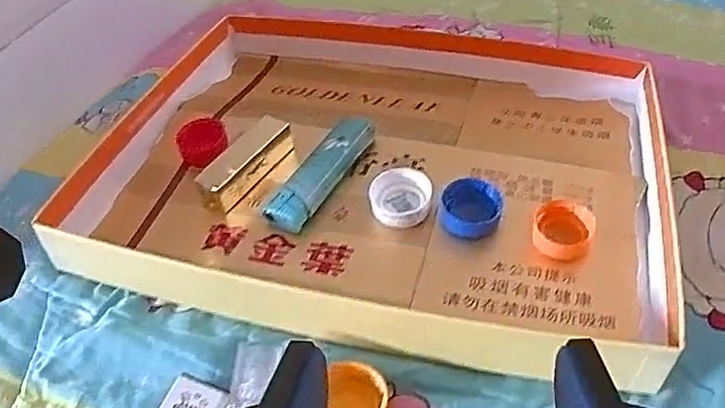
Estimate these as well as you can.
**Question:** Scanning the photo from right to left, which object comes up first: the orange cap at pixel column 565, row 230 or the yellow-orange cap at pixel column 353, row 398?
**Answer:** the orange cap

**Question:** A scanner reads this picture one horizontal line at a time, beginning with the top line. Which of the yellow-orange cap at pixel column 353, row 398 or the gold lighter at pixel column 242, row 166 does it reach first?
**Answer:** the gold lighter

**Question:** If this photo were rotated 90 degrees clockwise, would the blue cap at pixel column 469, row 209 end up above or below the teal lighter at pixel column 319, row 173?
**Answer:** below

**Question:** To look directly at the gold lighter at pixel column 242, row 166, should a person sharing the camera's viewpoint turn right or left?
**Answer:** left

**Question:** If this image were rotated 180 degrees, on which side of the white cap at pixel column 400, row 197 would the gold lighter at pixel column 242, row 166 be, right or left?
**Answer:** right

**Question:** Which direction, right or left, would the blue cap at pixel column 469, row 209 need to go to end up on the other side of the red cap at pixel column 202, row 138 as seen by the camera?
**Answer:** left

